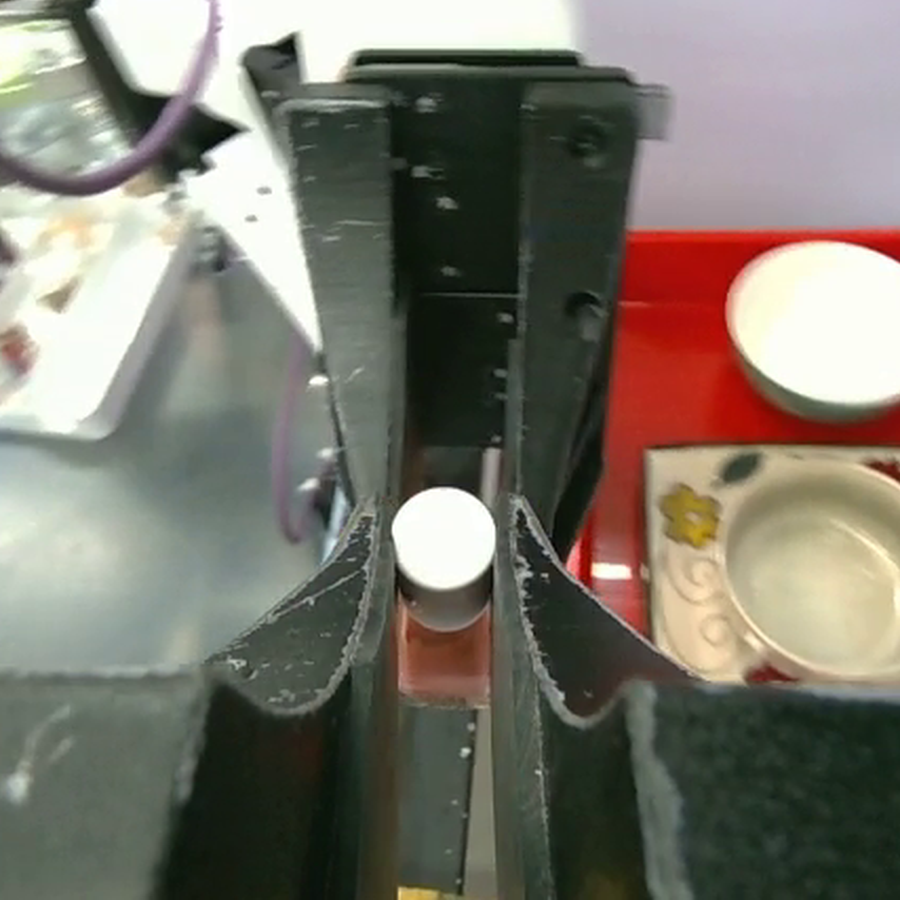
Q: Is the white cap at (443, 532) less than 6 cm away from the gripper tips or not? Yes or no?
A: yes
